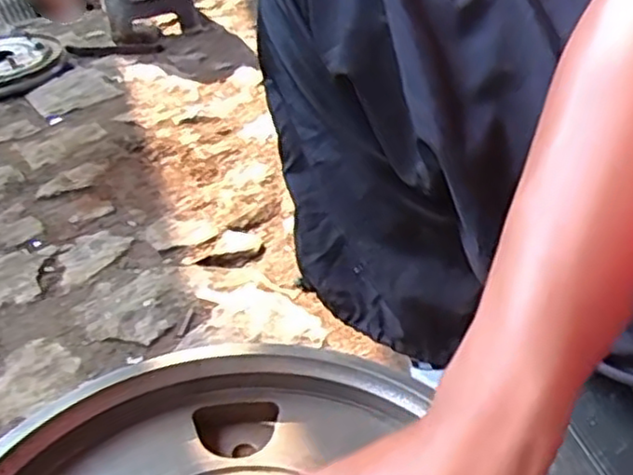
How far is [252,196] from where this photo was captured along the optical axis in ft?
3.800

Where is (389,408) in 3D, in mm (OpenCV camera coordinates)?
(44, 103, 424)

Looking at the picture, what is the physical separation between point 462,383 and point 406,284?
250mm

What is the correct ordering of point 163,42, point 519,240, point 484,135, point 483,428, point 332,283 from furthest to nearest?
point 163,42 > point 332,283 > point 484,135 > point 519,240 > point 483,428

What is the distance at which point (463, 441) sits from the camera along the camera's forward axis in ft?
0.894

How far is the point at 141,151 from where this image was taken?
1331 mm

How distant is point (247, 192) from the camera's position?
3.827ft

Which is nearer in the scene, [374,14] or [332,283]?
[374,14]

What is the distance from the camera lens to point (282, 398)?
441 millimetres

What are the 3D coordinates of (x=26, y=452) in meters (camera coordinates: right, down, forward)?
(-0.155, 0.115, 0.382)

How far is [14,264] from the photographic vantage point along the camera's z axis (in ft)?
3.394

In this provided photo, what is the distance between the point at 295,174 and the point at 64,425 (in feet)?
0.905

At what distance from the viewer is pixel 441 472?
10.50 inches

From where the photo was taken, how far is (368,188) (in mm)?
523

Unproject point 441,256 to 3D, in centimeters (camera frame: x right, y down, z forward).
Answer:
(9.4, 1.4, 53.1)

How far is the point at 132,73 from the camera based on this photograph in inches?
64.81

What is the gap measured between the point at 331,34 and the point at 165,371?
235 millimetres

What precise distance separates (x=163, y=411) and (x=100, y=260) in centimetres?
64.7

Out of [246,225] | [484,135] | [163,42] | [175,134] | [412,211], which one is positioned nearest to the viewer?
[484,135]

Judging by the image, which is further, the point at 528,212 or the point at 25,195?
the point at 25,195

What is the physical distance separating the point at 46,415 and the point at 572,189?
300mm

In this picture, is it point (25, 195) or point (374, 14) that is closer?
point (374, 14)

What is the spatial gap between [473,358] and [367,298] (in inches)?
11.56
